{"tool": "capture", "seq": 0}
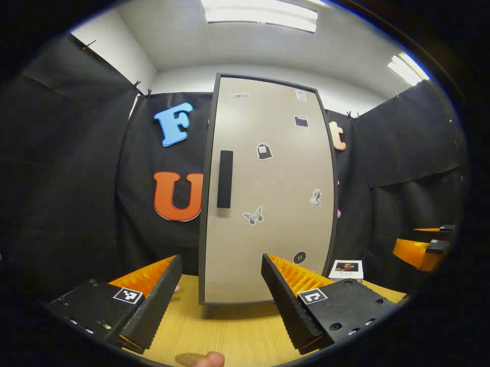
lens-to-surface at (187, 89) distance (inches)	52.2
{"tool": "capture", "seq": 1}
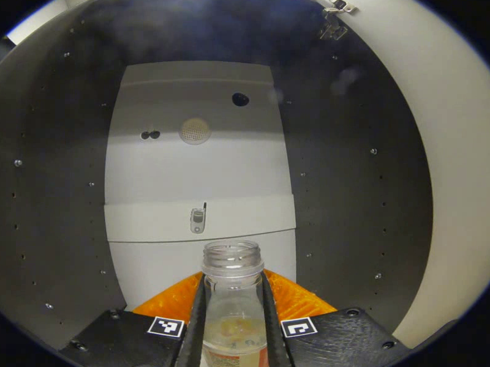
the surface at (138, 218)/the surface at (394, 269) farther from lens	surface at (138, 218)
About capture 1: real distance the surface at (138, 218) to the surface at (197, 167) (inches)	5.1
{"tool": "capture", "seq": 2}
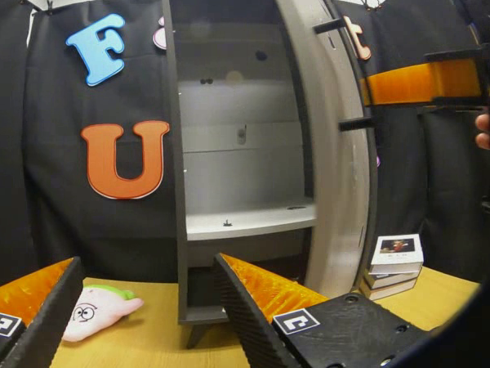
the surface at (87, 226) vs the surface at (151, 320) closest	surface at (151, 320)
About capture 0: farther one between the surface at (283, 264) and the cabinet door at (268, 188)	cabinet door at (268, 188)
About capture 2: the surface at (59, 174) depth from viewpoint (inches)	28.0
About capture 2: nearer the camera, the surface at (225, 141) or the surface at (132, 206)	surface at (225, 141)
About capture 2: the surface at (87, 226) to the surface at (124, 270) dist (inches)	8.6
